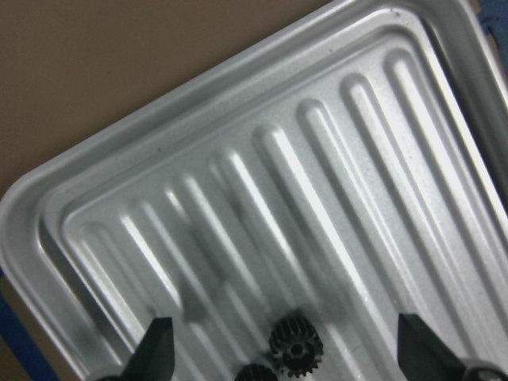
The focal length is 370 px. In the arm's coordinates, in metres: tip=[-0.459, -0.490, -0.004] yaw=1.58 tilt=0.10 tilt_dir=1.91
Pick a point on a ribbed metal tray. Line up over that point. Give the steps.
Ribbed metal tray: at (159, 120)
Where the gripper would land: (283, 324)
Offset right in the image ≈ -0.048 m
Offset up in the image ≈ 0.088 m
Image right, in the arm's axes = (cos(yaw), sin(yaw)) = (cos(1.58), sin(1.58)) = (-0.009, 1.000)
Image up, in the arm's axes = (-sin(yaw), cos(yaw)) = (-1.000, -0.009)
Move = offset right × image right + offset up × image up = -0.048 × (-0.009, 1.000) + 0.088 × (-1.000, -0.009) = (-0.088, -0.049) m
Target = tip + move = (-0.459, -0.490) + (-0.088, -0.049) = (-0.547, -0.539) m
Distance to move = √((-0.088)² + (-0.049)²) = 0.101 m
Lined up already (within 0.02 m)? 0.101 ≥ 0.02, so no
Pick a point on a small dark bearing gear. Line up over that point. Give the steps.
Small dark bearing gear: at (296, 348)
Where the gripper would land: (283, 324)
Offset right in the image ≈ 0.005 m
Offset up in the image ≈ -0.009 m
Image right, in the arm's axes = (cos(yaw), sin(yaw)) = (cos(1.58), sin(1.58)) = (-0.009, 1.000)
Image up, in the arm's axes = (-sin(yaw), cos(yaw)) = (-1.000, -0.009)
Move = offset right × image right + offset up × image up = 0.005 × (-0.009, 1.000) + (-0.009) × (-1.000, -0.009) = (0.009, 0.005) m
Target = tip + move = (-0.459, -0.490) + (0.009, 0.005) = (-0.450, -0.485) m
Distance to move = √(0.009² + 0.005²) = 0.010 m
Lined up already (within 0.02 m)? 0.010 < 0.02, so yes
